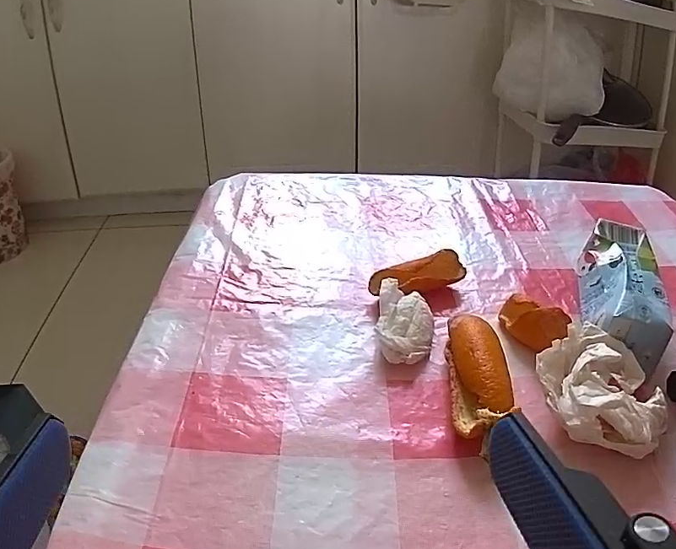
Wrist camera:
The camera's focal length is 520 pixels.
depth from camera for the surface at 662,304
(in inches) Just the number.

11.0

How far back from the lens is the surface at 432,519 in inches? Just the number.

8.3

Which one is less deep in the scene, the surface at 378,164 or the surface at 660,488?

surface at 660,488

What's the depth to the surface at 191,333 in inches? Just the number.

12.3

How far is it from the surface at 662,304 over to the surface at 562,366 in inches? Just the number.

3.5

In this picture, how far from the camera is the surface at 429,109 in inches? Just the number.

46.2

